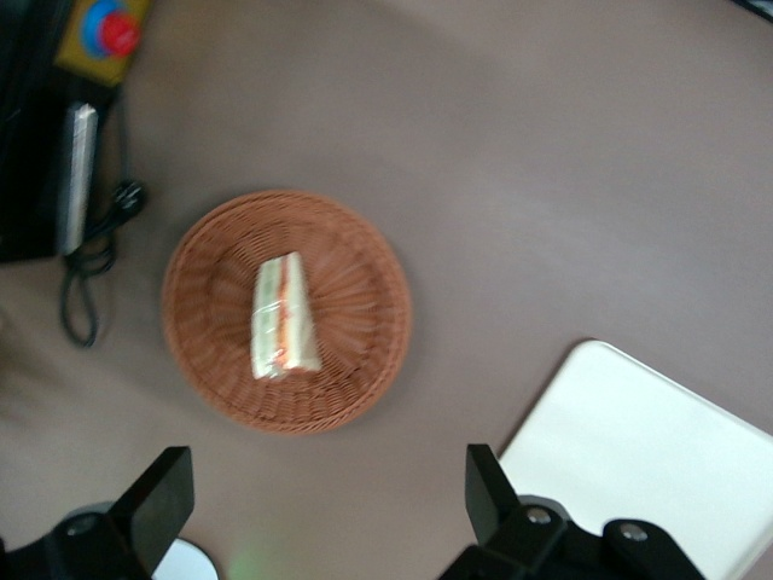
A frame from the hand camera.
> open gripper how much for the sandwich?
6.8 cm
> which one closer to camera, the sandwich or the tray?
the sandwich
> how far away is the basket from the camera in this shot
56.1 cm
